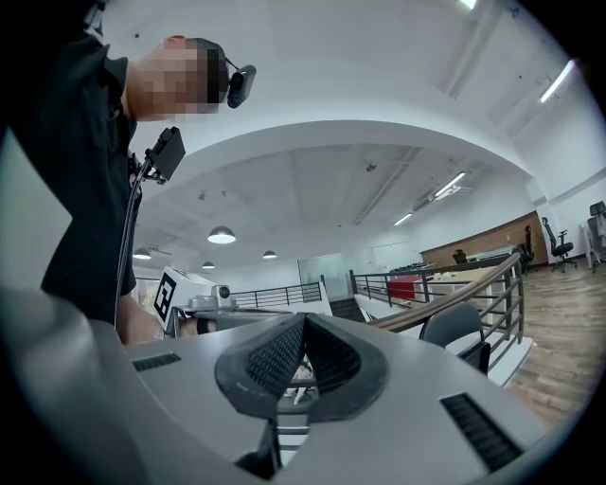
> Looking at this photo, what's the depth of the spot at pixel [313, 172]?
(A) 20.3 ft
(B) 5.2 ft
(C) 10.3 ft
(C)
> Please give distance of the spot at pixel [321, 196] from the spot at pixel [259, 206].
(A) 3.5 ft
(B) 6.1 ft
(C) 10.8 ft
(B)
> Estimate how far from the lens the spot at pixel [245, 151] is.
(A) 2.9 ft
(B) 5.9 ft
(A)
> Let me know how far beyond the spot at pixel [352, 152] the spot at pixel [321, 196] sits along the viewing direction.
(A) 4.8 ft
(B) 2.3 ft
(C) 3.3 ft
(A)
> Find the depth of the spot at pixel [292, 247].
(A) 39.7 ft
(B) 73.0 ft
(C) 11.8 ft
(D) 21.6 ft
(D)
